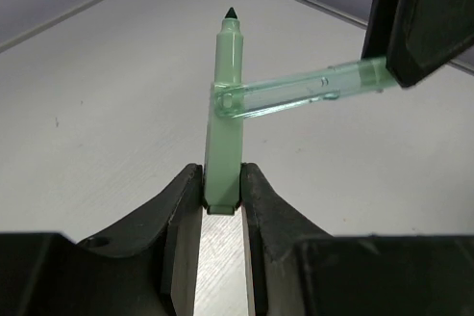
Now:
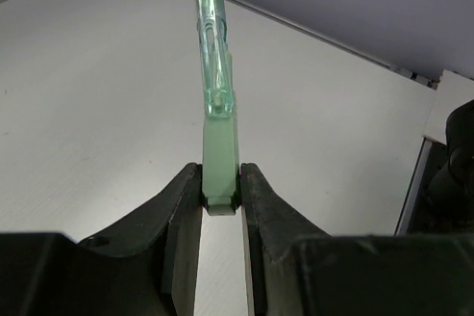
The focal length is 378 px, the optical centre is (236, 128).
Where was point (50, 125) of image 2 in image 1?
[121, 138]
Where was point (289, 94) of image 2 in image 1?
[372, 111]
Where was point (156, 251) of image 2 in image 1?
on the gripper
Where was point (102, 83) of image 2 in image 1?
[173, 94]
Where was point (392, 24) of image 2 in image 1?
out of view
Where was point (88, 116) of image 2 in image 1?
[158, 129]
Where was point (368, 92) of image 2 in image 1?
[465, 109]
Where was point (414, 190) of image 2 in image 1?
out of view
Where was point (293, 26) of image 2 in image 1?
hidden
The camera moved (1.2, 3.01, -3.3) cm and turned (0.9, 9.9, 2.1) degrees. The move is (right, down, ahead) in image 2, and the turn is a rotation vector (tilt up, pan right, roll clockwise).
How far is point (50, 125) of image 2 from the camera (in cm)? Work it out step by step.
Match in image 1: (121, 138)
Lens distortion: small
With the camera's turn undone = (121, 138) rotated by (-0.9, -9.9, -2.1) degrees = (45, 151)
Parallax in y = 151 - 125 = 26 px
Pixels from centre = 151 - 128 = 23 px
Depth = (focal length * move down - pixels from centre * move ahead) / parallax = (378 * 3.01 - 23 * (-3.3)) / 26 = (1137.78 - (-75.9)) / 26 = 1213.68 / 26 = 46.7 cm
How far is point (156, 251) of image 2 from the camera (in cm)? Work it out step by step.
Match in image 1: it moves with the camera, so can't triangulate
Depth by eye ≈ 6.2 cm
